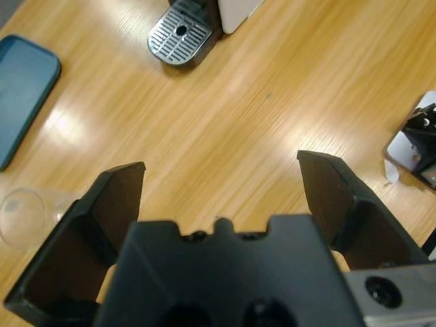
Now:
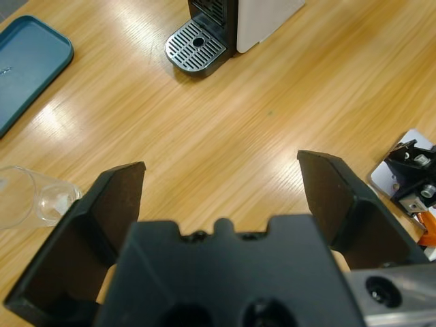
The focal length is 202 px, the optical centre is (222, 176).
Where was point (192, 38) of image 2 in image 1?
[174, 27]
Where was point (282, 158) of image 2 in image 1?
[287, 142]
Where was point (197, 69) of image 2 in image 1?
[184, 60]
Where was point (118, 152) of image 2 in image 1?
[120, 159]
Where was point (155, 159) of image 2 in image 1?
[159, 160]
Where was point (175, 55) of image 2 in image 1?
[159, 49]
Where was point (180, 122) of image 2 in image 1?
[176, 119]
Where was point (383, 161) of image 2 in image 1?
[400, 131]
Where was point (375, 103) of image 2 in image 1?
[386, 65]
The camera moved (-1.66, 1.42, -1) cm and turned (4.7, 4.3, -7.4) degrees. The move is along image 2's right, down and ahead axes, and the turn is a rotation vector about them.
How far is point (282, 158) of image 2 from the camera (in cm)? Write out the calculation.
In image 1: (287, 142)
Lens distortion: small
With the camera's turn undone = (287, 142) rotated by (-4.7, -4.3, 7.4) degrees = (273, 167)
Disparity in x = 273 - 282 = -9 px, too small to triangulate
Estimated depth ≈ 30.5 cm
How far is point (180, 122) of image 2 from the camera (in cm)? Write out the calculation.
In image 1: (176, 119)
Lens distortion: small
With the camera's turn undone = (176, 119) rotated by (-4.7, -4.3, 7.4) degrees = (168, 129)
Disparity in x = 168 - 180 = -12 px
Pixels from centre = 168 - 222 = -54 px
Depth = (focal length × move right - pixels from centre × move ahead) / disparity = (202 × (-1.66) - (-54) × (-1)) / (-12) = (-335.32 - 54) / (-12) = -389.32 / (-12) = 32.4 cm
